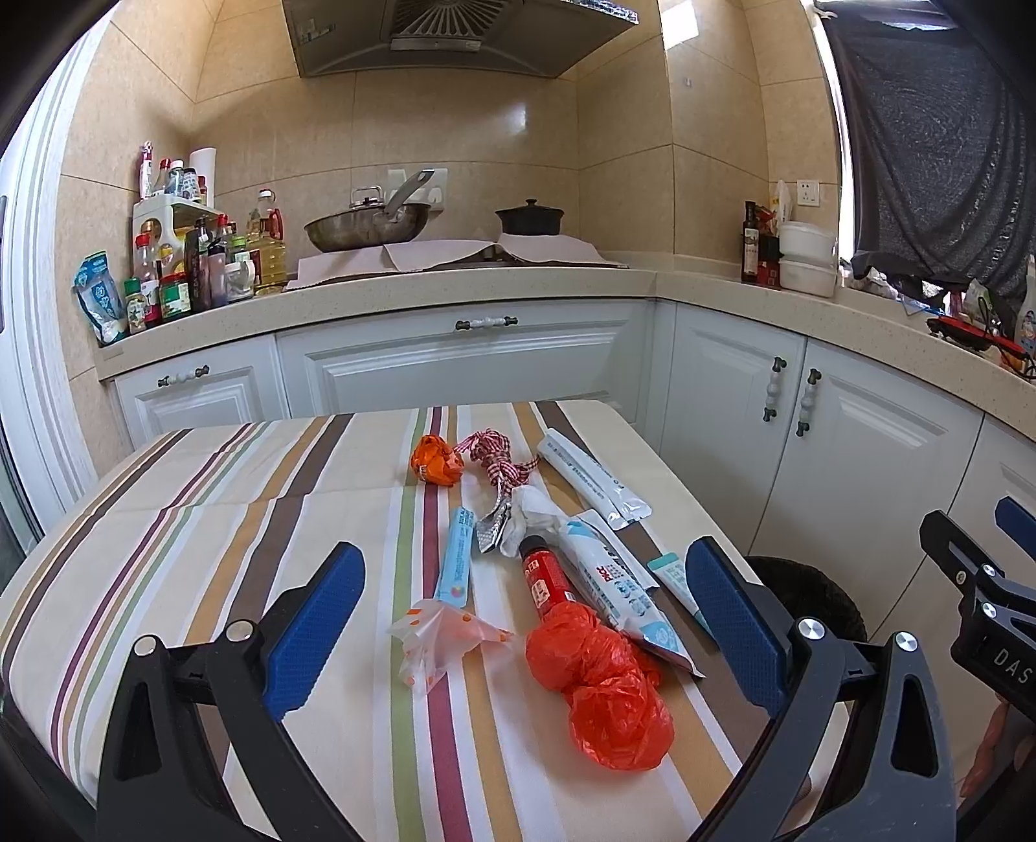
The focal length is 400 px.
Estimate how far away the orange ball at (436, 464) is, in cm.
37.3
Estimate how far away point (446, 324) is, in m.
0.701
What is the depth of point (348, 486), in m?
0.356
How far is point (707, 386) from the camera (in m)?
0.773
